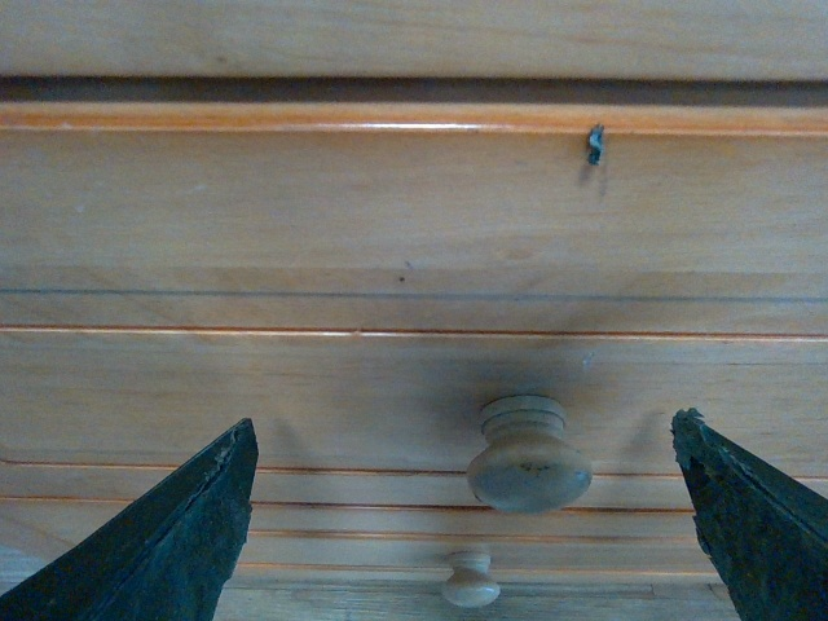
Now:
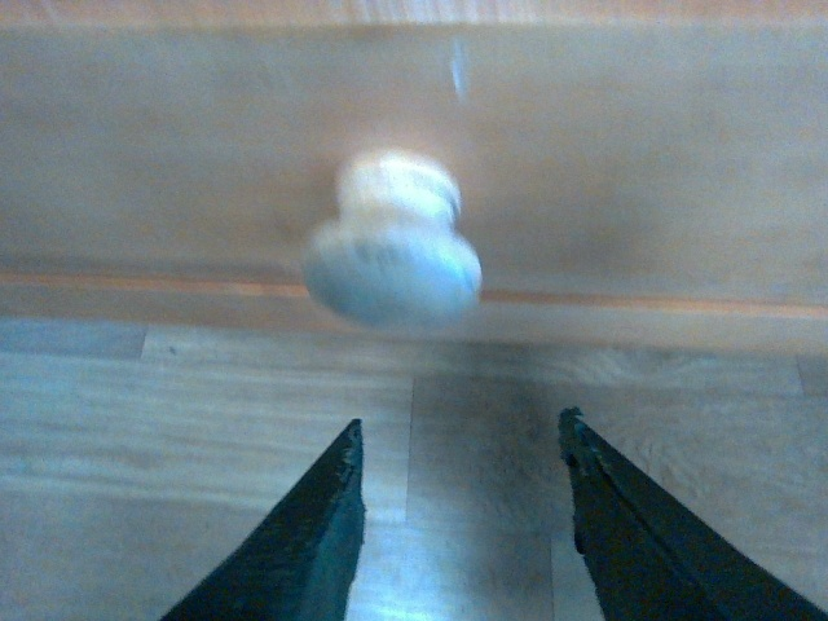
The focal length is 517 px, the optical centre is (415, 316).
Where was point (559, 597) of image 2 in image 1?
out of view
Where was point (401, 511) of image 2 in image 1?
out of view
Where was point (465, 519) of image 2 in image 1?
out of view
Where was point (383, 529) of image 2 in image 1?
out of view
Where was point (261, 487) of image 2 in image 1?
out of view
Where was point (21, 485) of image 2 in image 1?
out of view
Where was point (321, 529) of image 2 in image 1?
on the gripper
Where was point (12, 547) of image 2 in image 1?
out of view
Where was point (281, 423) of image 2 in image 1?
out of view
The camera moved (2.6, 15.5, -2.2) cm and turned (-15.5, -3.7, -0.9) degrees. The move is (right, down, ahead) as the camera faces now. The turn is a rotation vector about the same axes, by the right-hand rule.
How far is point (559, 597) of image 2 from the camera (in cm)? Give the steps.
Same point in image 1: out of view, so can't triangulate
Estimated depth ≈ 33.9 cm
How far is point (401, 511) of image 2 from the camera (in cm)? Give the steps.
Same point in image 1: out of view, so can't triangulate
Estimated depth ≈ 36.5 cm
